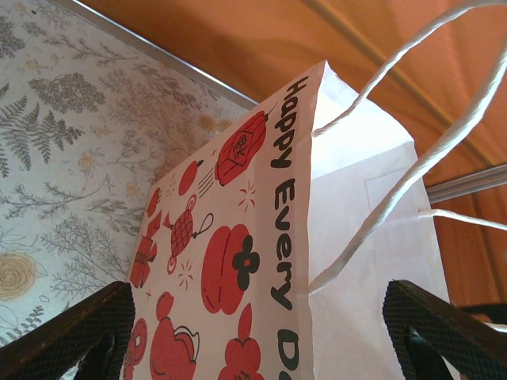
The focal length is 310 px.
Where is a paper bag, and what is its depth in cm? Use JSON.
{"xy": [245, 222], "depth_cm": 18.4}
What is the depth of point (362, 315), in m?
0.251
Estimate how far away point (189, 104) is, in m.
0.454
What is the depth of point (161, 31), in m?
0.454
